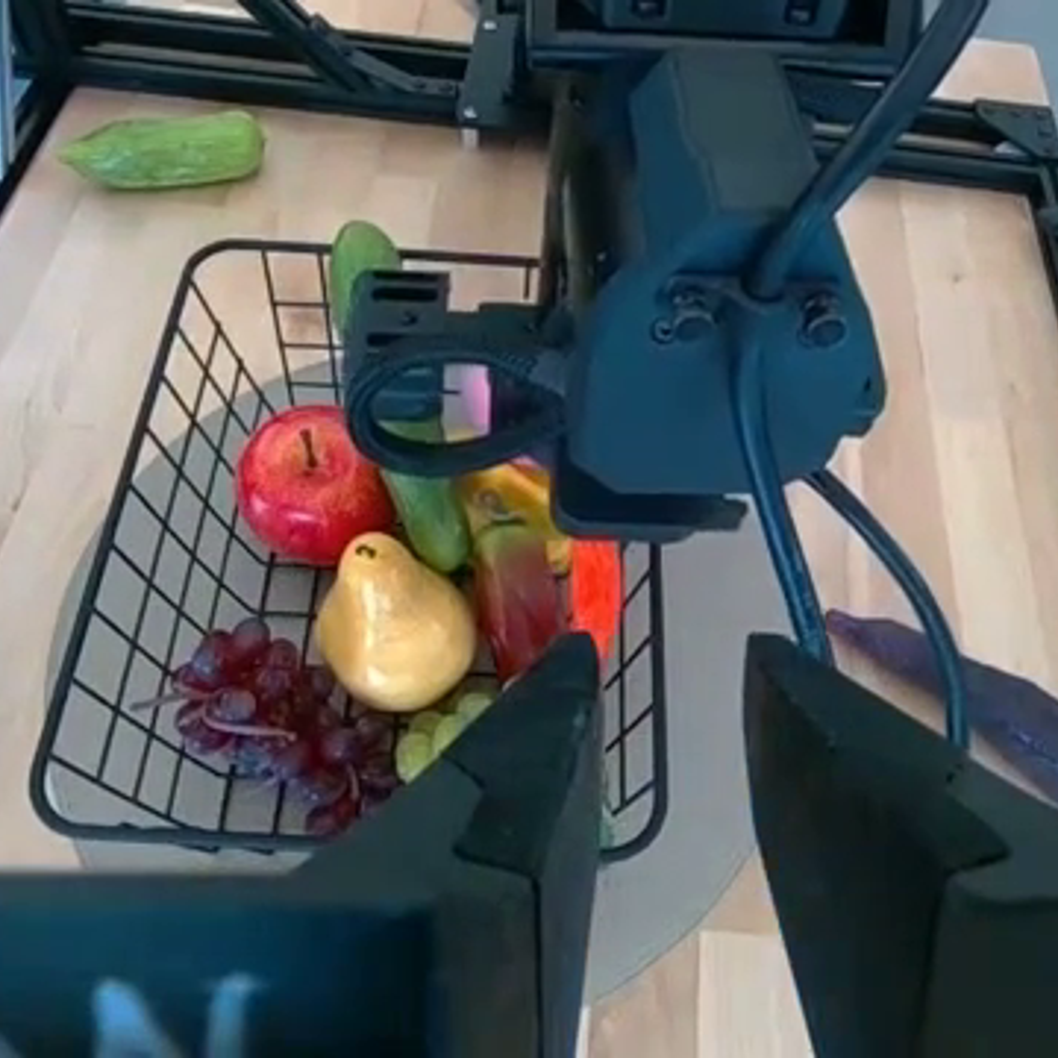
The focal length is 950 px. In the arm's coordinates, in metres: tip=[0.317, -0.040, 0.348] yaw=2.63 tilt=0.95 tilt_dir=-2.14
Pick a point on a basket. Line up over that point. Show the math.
Basket: at (186, 574)
Where the gripper would land: (524, 1026)
Offset right in the picture ≈ -0.187 m
Offset up in the picture ≈ 0.214 m
Picture right, in the arm's axes = (cos(yaw), sin(yaw)) = (cos(2.63), sin(2.63)) = (-0.872, 0.490)
Picture up, in the arm's axes = (-sin(yaw), cos(yaw)) = (-0.490, -0.872)
Move = offset right · picture right + offset up · picture up = -0.187 · (-0.872, 0.490) + 0.214 · (-0.490, -0.872) = (0.058, -0.278) m
Target = tip + move = (0.317, -0.040) + (0.058, -0.278) = (0.375, -0.318) m
Length of the move = √(0.058² + (-0.278)²) = 0.284 m
Already lined up (within 0.02 m)? 0.284 ≥ 0.02, so no
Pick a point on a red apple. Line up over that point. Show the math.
Red apple: at (315, 501)
Where the gripper would land: (524, 1026)
Offset right in the picture ≈ -0.109 m
Offset up in the picture ≈ 0.219 m
Picture right, in the arm's axes = (cos(yaw), sin(yaw)) = (cos(2.63), sin(2.63)) = (-0.872, 0.490)
Picture up, in the arm's axes = (-sin(yaw), cos(yaw)) = (-0.490, -0.872)
Move = offset right · picture right + offset up · picture up = -0.109 · (-0.872, 0.490) + 0.219 · (-0.490, -0.872) = (-0.012, -0.244) m
Target = tip + move = (0.317, -0.040) + (-0.012, -0.244) = (0.305, -0.284) m
Length of the move = √((-0.012)² + (-0.244)²) = 0.244 m
Already lined up (within 0.02 m)? 0.244 ≥ 0.02, so no
